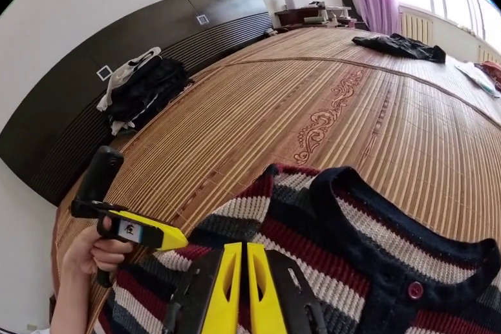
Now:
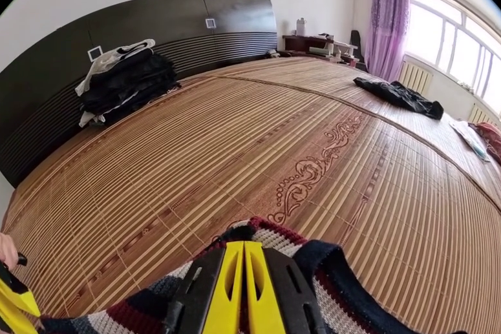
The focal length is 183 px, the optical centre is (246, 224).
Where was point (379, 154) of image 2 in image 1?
[383, 98]
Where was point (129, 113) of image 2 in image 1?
[155, 114]
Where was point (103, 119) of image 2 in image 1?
[132, 124]
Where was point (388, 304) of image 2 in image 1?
[411, 211]
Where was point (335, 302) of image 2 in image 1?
[361, 210]
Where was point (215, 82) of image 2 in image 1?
[225, 70]
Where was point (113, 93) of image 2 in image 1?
[137, 100]
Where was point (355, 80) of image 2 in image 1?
[354, 40]
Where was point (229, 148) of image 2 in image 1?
[252, 118]
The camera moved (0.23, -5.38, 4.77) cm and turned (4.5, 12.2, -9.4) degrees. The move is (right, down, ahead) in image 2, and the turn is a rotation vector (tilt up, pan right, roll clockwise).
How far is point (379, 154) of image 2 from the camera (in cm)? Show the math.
Same point in image 1: (383, 98)
Lens distortion: too large to triangulate
Estimated depth ≈ 25.8 cm
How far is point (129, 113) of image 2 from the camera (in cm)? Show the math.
Same point in image 1: (155, 114)
Lens distortion: too large to triangulate
Estimated depth ≈ 45.5 cm
